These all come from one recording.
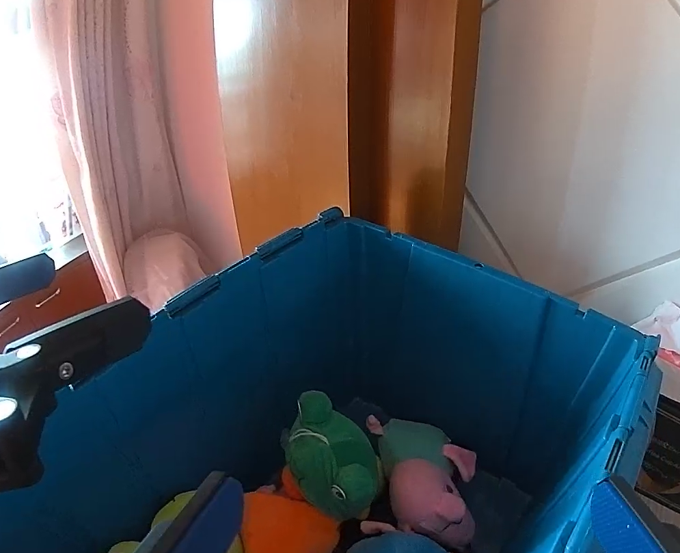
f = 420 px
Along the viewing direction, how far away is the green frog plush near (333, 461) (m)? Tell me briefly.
About 0.379 m.

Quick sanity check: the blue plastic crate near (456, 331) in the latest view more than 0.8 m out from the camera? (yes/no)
no

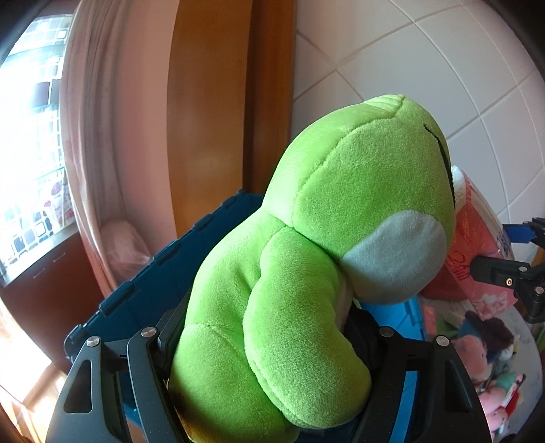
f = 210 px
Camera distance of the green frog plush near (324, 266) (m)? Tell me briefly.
Looks like 0.075 m.

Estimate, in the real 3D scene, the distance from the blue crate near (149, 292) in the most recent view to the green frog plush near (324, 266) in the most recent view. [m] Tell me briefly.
Estimated: 0.286 m.

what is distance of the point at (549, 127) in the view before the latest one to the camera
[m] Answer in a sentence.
The point at (549, 127) in the view before the latest one sits about 0.474 m away.

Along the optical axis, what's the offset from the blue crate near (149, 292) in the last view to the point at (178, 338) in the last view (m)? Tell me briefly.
Looks like -0.198 m.

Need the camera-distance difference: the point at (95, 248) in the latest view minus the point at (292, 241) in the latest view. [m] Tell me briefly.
0.718 m more distance.

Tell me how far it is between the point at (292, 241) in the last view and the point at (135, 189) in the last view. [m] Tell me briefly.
Straight line: 1.218 m.

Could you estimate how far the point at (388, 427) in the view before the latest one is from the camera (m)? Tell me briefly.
Maybe 0.514 m.

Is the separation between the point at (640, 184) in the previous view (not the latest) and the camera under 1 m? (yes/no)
yes

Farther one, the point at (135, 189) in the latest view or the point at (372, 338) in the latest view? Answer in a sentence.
I think the point at (135, 189) in the latest view.

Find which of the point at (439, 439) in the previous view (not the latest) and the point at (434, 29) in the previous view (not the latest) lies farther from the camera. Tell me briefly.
The point at (439, 439) in the previous view (not the latest).

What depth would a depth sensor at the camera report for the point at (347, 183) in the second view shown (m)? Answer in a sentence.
That's 0.070 m.

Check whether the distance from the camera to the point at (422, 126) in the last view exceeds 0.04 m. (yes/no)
yes

